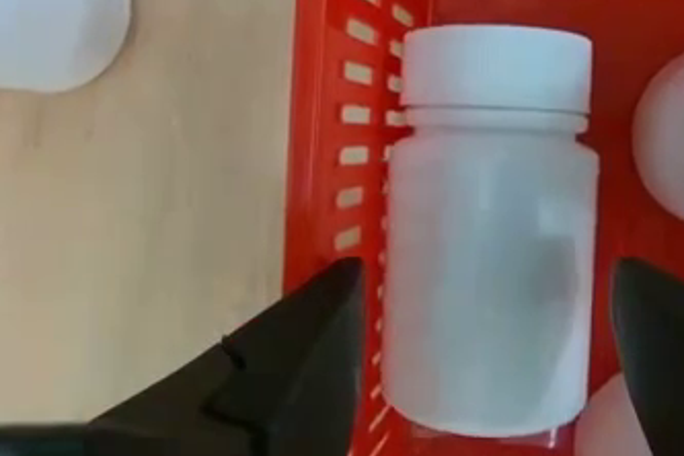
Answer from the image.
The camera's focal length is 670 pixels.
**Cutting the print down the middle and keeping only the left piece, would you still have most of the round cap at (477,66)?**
No

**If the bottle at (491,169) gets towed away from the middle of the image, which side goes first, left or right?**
Right

